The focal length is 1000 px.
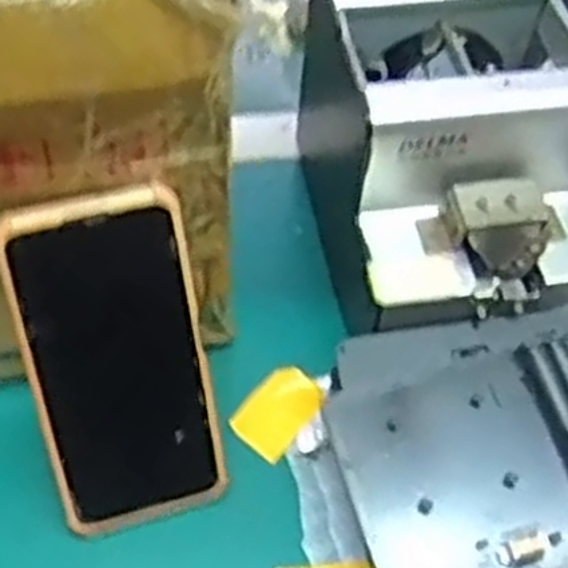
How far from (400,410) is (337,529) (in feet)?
0.225

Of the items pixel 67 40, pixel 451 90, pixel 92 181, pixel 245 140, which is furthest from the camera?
pixel 245 140

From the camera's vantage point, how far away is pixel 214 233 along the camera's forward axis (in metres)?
0.476

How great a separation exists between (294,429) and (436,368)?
0.273 ft

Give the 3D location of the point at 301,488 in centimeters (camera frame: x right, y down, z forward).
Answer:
(0.9, 10.3, 50.4)

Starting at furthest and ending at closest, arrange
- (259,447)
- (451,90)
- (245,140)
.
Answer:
(245,140) → (259,447) → (451,90)

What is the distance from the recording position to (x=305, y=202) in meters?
0.618

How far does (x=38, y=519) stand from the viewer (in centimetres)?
49.3

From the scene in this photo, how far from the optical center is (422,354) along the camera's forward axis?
19.54 inches

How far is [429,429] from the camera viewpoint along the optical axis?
474 millimetres

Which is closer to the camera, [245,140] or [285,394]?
[285,394]

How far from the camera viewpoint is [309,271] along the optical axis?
59.9 centimetres

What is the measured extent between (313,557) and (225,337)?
127 mm

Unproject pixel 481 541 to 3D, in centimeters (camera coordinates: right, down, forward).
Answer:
(8.9, 11.6, 44.8)

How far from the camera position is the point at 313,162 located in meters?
0.613

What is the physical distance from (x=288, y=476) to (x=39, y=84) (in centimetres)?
23.7

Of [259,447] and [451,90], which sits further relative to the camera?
[259,447]

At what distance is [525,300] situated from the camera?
49.9 cm

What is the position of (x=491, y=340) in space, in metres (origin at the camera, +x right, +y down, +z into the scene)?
(0.104, 0.028, 0.502)

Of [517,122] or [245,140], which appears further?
[245,140]

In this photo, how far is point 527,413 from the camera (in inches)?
18.95

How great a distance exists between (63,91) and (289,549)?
24.4 cm

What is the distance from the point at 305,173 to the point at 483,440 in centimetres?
22.1
